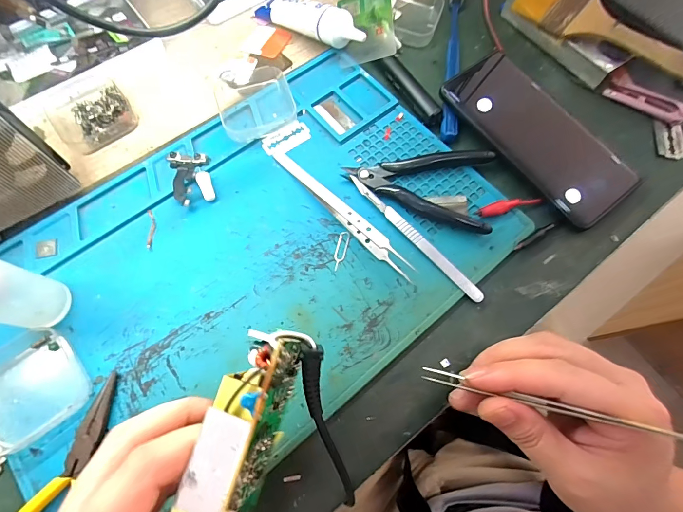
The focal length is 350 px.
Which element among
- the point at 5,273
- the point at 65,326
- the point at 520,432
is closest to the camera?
the point at 520,432

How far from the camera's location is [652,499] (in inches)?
7.11

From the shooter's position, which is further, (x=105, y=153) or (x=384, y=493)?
(x=384, y=493)

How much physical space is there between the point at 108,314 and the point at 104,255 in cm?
4.7

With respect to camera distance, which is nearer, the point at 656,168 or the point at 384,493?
the point at 656,168

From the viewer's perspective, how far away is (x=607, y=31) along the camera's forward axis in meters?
0.309

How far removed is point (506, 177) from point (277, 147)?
0.638 ft

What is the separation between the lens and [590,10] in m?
0.317

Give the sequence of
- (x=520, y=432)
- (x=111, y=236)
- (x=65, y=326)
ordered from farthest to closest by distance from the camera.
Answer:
1. (x=111, y=236)
2. (x=65, y=326)
3. (x=520, y=432)

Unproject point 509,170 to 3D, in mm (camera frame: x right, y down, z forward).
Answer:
(138, -70, 290)

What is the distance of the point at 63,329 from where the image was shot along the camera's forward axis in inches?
9.69

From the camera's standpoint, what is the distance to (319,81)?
325 mm

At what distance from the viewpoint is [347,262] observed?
0.876 ft

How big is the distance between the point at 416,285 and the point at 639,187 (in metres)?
0.195

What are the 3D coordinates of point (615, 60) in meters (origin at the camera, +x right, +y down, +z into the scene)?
(0.241, -0.173, 0.312)

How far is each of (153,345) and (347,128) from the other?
0.752 feet

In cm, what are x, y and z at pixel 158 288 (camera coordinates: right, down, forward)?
(-13.4, 2.4, 25.9)

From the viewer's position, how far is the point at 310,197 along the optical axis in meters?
0.283

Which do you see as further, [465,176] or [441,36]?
[441,36]

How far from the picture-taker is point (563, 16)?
0.318 m

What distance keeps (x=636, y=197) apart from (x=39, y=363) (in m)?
0.452

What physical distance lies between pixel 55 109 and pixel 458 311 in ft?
1.243

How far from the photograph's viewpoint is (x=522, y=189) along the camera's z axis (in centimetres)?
28.8
